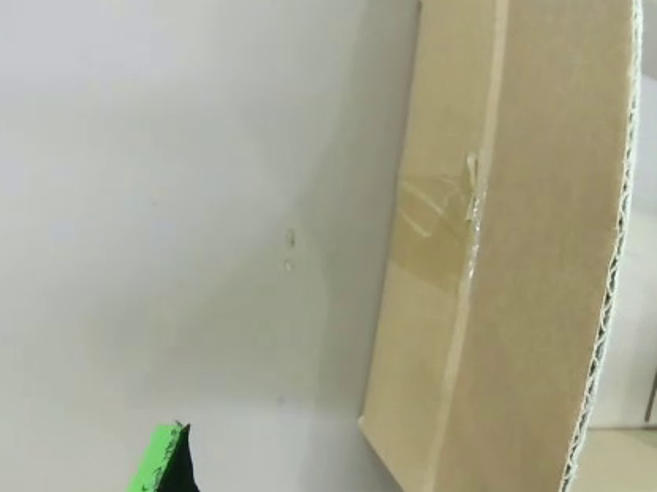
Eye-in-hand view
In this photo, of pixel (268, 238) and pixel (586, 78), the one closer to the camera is pixel (586, 78).
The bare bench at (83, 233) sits 279 mm from the camera.
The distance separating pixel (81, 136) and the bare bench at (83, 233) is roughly 50 mm.
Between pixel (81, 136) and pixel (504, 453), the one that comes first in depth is pixel (504, 453).
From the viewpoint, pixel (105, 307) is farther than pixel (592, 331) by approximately 177 mm.
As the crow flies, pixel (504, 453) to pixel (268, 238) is 189 mm.
